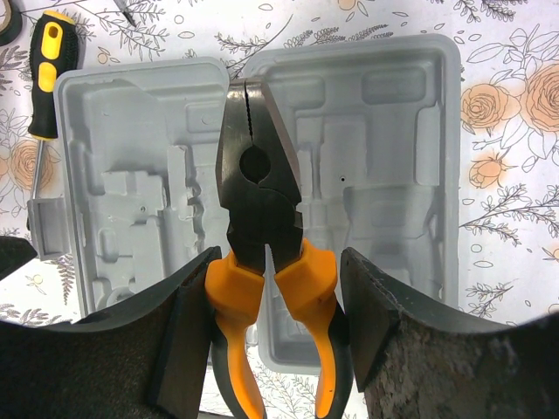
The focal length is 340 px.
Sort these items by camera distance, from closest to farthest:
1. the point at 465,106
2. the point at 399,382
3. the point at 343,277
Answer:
1. the point at 399,382
2. the point at 343,277
3. the point at 465,106

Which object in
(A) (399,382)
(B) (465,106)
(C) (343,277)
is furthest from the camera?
(B) (465,106)

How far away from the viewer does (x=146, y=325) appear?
0.226 ft

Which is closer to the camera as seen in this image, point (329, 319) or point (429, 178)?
point (329, 319)

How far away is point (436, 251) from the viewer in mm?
219

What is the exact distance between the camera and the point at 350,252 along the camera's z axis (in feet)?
0.443

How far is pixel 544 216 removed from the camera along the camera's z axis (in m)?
0.206

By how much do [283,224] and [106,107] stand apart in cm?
18.7

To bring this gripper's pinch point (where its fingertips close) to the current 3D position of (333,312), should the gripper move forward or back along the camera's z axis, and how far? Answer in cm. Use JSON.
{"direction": "back", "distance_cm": 3.5}

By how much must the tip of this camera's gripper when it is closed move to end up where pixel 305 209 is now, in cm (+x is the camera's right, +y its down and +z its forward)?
(1.5, -2.1, 6.7)

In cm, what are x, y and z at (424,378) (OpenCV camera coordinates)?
(2.6, 3.0, 6.1)

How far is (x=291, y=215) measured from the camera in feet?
0.330

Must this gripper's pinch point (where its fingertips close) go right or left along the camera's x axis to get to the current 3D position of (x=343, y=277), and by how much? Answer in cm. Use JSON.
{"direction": "right", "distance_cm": 2.6}

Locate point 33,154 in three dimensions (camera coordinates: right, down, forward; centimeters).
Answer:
(-18.9, -4.5, 25.7)

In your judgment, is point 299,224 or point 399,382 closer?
point 399,382

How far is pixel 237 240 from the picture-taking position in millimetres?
104

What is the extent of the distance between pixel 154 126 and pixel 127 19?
0.076 m

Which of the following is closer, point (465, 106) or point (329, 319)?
point (329, 319)

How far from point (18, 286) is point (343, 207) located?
10.58 inches

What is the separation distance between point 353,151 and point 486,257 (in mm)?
109

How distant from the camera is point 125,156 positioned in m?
0.230

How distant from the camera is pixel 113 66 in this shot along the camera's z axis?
22.4 cm

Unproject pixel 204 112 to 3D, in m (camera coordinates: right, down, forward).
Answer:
(-0.050, -0.065, 0.219)

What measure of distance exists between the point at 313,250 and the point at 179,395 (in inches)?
2.25

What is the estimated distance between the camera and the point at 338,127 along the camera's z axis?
0.657 feet

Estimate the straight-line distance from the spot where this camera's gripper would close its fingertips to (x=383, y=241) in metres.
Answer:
0.097

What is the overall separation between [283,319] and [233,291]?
0.415ft
